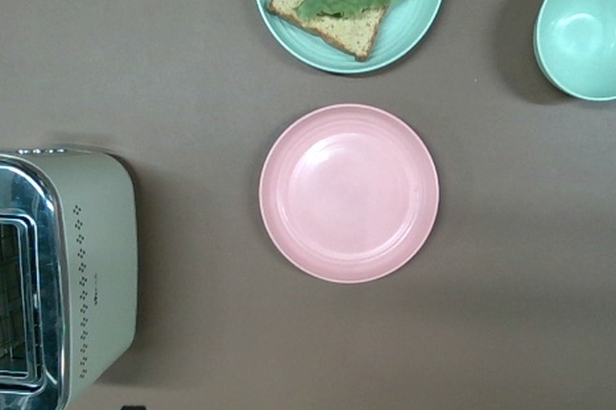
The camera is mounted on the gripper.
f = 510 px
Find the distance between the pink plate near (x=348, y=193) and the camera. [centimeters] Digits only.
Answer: 59.0
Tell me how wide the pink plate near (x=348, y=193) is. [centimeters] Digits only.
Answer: 20.2
